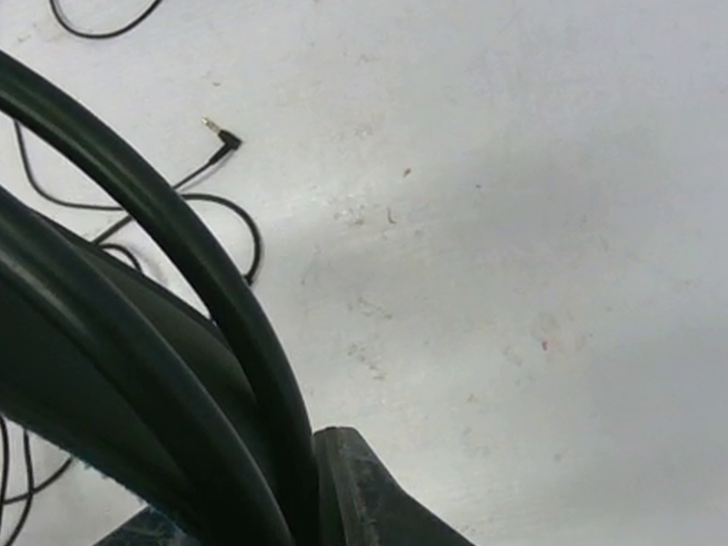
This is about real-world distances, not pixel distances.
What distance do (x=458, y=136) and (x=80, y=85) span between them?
0.803ft

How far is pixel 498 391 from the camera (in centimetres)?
47.2

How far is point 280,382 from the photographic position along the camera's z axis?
11.0cm

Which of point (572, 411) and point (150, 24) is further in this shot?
point (150, 24)

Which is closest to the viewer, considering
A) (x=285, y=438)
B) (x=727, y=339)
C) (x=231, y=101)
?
(x=285, y=438)

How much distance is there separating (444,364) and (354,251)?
0.088 m

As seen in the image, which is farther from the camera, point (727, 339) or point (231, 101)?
point (231, 101)

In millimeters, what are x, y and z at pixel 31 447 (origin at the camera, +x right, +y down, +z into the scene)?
(-225, 118, 504)

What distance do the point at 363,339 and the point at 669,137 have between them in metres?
0.210

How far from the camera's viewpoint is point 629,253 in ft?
1.529

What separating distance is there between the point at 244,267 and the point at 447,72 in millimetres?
170

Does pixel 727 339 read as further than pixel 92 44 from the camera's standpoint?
No

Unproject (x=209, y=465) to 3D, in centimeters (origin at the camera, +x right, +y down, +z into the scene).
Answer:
(-1.8, 2.2, 8.6)

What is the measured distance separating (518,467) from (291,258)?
0.614 ft

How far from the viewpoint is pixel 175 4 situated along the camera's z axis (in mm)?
499

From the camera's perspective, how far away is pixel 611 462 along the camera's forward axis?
0.464 m

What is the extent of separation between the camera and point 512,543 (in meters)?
0.469

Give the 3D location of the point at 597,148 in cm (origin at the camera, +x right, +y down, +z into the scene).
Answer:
(13.4, -7.1, 47.0)

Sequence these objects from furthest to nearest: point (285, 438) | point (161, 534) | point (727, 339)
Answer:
point (727, 339) > point (285, 438) > point (161, 534)

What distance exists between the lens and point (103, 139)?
104 mm

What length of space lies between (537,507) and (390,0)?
1.037ft

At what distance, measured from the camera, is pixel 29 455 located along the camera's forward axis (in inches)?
19.84

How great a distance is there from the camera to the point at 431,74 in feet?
1.578
